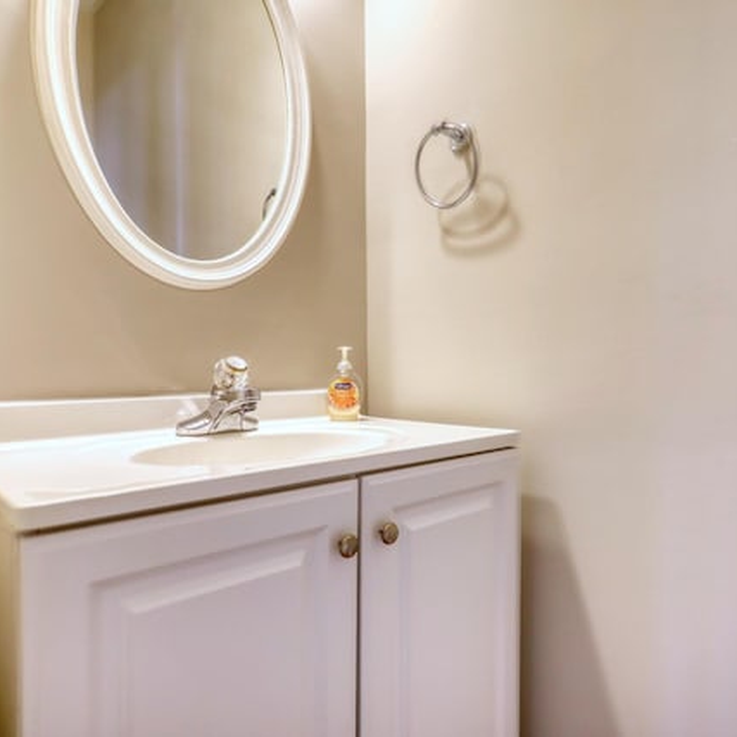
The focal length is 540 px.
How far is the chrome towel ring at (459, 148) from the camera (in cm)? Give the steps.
Edge pixels: (445, 120), (445, 210)
Physical size ≈ 19.2 cm
Size in the image = 210 - 120 = 90 px
Distance from the camera = focal length * physical size / size in the image = 540 * 19.2 / 90 = 115.2 cm
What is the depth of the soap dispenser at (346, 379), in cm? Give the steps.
Edge pixels: (344, 345), (344, 420)
Physical size ≈ 16.6 cm
Size in the image = 420 - 345 = 75 px
Distance from the camera = focal length * physical size / size in the image = 540 * 16.6 / 75 = 119.5 cm
